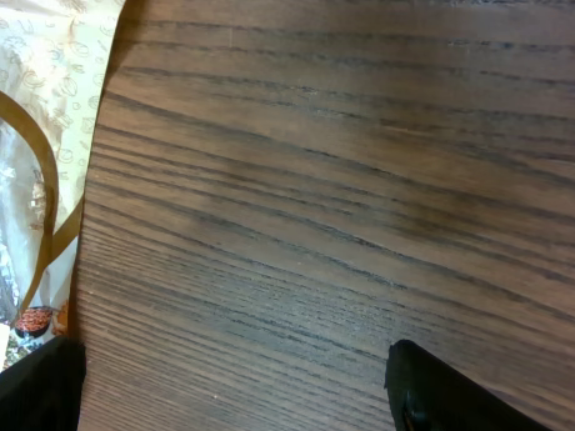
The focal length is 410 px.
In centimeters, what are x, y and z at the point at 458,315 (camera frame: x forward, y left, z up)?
(13.0, -5.2, -3.0)

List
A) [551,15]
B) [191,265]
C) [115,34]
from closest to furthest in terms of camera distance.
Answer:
[551,15] → [115,34] → [191,265]

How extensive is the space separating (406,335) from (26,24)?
0.157 meters

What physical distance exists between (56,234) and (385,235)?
11.8 centimetres

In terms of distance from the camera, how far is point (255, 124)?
0.398 ft

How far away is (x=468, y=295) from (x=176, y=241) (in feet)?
0.312

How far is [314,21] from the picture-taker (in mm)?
109

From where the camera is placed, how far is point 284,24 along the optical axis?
0.362ft

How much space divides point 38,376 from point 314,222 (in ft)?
0.278

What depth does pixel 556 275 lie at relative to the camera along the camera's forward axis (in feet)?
0.393

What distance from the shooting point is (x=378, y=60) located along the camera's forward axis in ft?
0.359

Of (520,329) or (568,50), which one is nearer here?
(568,50)

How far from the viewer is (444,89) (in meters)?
0.109

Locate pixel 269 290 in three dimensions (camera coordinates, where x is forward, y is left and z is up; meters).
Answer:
(0.140, 0.007, -0.026)

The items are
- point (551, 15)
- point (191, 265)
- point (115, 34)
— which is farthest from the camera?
point (191, 265)

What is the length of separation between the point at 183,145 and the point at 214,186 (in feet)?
0.055

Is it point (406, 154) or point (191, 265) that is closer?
point (406, 154)

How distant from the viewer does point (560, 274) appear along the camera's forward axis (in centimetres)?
12.0

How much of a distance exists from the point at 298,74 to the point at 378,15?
0.025 meters

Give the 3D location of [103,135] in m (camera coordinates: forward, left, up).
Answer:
(0.133, 0.063, 0.028)

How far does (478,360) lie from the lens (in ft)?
0.439

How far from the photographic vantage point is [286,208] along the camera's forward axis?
12.9 cm

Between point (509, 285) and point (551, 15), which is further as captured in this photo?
point (509, 285)
